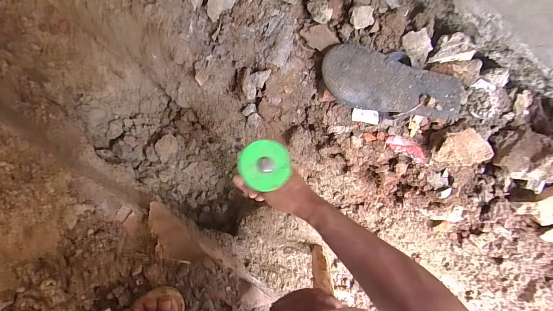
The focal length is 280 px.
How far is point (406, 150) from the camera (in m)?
0.557
